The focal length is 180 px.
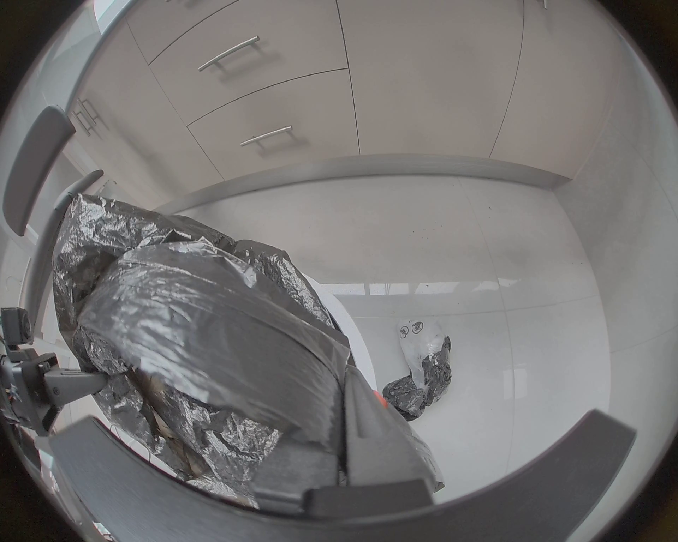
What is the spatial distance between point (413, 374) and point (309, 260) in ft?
1.11

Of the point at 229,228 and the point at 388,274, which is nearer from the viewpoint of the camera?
the point at 388,274

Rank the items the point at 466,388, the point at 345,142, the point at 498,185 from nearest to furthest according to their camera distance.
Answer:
the point at 466,388 < the point at 345,142 < the point at 498,185

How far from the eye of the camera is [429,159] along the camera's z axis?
47.0 cm

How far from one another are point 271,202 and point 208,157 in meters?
0.26

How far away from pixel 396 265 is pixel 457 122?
39.0 cm

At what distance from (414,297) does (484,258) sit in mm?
218

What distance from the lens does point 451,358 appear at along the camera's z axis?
30.8 centimetres

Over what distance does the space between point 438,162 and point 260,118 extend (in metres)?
0.52

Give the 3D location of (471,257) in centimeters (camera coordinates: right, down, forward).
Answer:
(32.5, -3.2, 39.0)

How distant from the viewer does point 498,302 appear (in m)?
0.33

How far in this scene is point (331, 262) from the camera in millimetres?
446

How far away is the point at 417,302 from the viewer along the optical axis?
370 millimetres

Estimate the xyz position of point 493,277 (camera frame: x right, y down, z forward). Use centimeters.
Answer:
(37.0, 1.5, 35.9)

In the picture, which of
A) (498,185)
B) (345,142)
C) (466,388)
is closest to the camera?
(466,388)

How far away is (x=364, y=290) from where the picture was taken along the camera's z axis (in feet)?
1.32

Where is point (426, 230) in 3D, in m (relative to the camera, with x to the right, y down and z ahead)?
(0.225, -0.104, 0.441)

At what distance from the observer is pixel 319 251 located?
1.529ft

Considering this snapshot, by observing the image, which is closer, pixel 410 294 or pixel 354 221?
pixel 410 294

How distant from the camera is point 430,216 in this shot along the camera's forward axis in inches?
18.03

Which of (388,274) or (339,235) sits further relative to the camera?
(339,235)

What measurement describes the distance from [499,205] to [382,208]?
38.2 cm

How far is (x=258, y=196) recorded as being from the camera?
0.62 m
